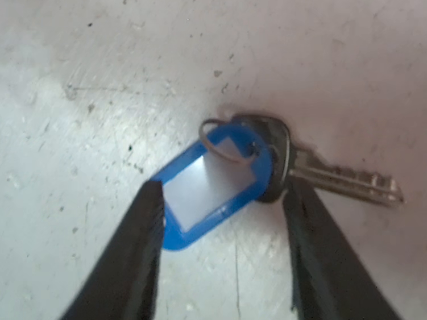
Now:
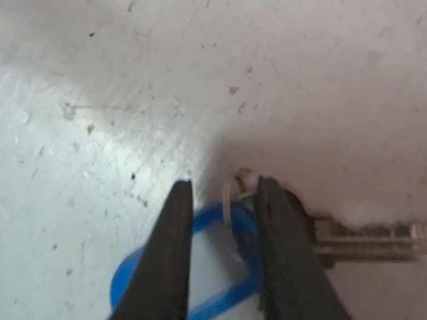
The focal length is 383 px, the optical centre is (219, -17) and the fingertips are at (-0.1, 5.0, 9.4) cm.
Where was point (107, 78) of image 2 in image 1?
[105, 63]
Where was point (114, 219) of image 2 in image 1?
[114, 184]
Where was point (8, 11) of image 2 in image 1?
[11, 3]
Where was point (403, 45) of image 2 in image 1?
[362, 35]
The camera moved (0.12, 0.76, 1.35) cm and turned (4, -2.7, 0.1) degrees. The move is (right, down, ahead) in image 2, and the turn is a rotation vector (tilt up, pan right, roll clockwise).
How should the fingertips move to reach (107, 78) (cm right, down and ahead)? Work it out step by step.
Same point in image 1: (105, 63)
Lens distortion: small
Without the rotation = (105, 63) rotated by (-4, 2.7, -0.1) degrees = (123, 90)
Disparity in x = 123 - 107 = 16 px
Pixels from centre = 123 - 219 = -96 px
Depth = (focal length × move right - pixels from centre × move ahead) / disparity = (383 × 0.12 - (-96) × 1.35) / 16 = (45.96 - (-129.6)) / 16 = 175.56 / 16 = 11.0 cm
Right of the camera = (x - centre x) × depth / focal length = (107 - 219) × 11.0 / 383 = -3.2 cm
Down from the camera = (y - centre y) × depth / focal length = (78 - (-17)) × 11.0 / 383 = 2.7 cm
From the fingertips = (right, down, depth) - fingertips = (-3.2, 2.7, 11.0) - (-0.1, 5.0, 9.4) = (-3.1, -2.3, 1.6) cm
Between the fingers? no
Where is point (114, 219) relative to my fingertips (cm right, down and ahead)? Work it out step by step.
Same point in image 1: (114, 184)
Lens distortion: small
Without the rotation = (114, 184) rotated by (-4, 2.7, -0.1) degrees = (130, 217)
Disparity in x = 130 - 114 = 16 px
Pixels from centre = 130 - 219 = -89 px
Depth = (focal length × move right - pixels from centre × move ahead) / disparity = (383 × 0.12 - (-89) × 1.35) / 16 = (45.96 - (-120.15)) / 16 = 166.11 / 16 = 10.4 cm
Right of the camera ≈ -2.8 cm
Down from the camera ≈ 6.0 cm
From the fingertips = (right, down, depth) - fingertips = (-2.8, 6.0, 10.4) - (-0.1, 5.0, 9.4) = (-2.7, 1.0, 1.0) cm
Between the fingers? maybe
